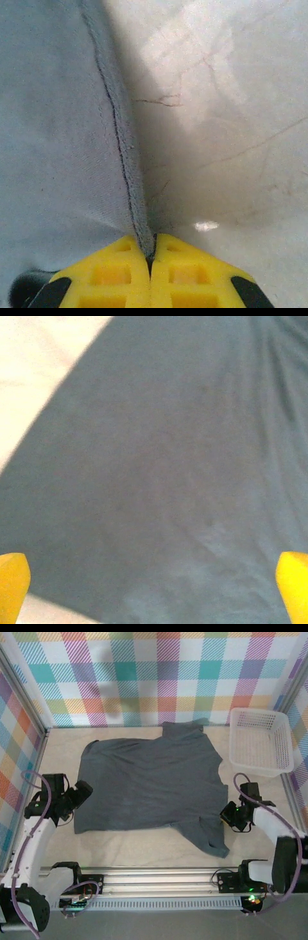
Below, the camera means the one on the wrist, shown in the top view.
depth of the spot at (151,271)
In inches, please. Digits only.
2.6
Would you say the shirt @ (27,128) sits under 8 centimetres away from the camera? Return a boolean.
false
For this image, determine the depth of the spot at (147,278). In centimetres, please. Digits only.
6.4
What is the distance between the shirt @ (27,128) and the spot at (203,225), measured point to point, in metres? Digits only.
0.091
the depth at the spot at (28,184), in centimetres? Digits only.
13.0
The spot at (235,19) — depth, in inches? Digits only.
2.8
